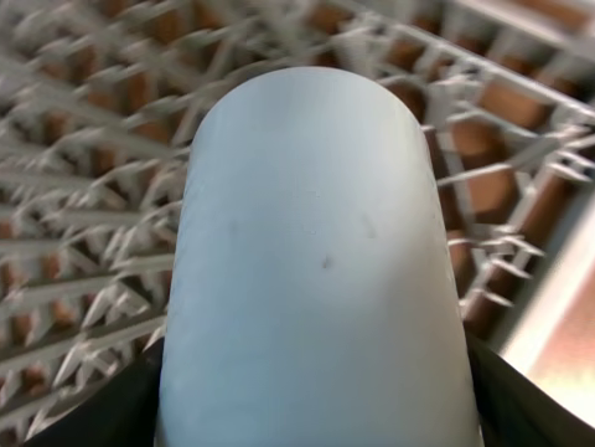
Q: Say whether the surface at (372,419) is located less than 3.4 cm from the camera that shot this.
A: No.
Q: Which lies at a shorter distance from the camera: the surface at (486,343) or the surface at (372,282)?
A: The surface at (372,282).
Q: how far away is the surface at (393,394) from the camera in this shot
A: 6.5 cm.
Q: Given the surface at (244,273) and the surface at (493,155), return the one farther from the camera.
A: The surface at (493,155).
